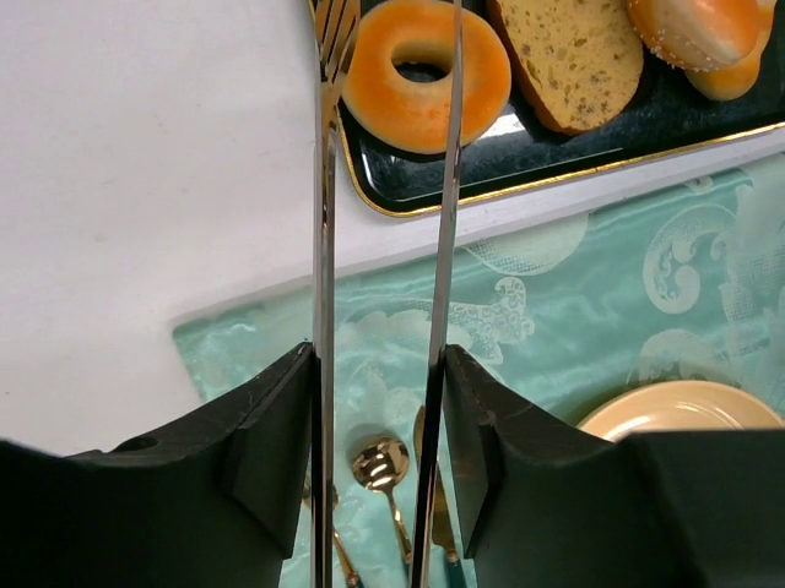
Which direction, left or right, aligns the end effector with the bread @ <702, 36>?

right

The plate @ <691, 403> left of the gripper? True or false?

false

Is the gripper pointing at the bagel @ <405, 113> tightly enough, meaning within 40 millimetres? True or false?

true

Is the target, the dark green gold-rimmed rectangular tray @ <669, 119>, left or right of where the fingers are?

right

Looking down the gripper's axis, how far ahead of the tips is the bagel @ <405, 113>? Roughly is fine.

165 millimetres

